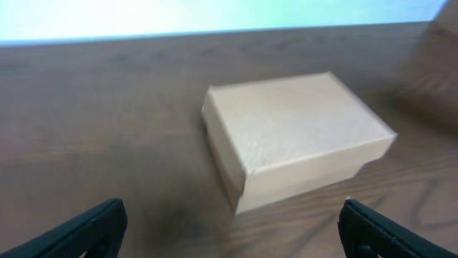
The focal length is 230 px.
Operator: The box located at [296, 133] closer than 8 centimeters to the fingertips?
Robot: no
